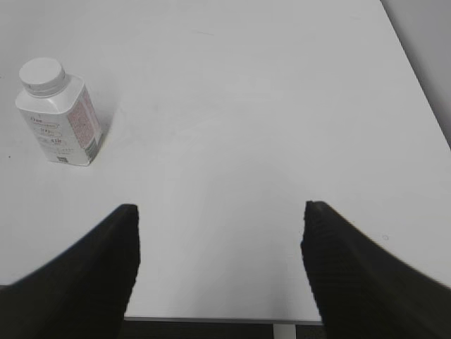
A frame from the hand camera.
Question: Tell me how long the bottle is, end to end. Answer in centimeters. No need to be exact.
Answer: 13 centimeters

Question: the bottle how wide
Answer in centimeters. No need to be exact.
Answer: 7 centimeters

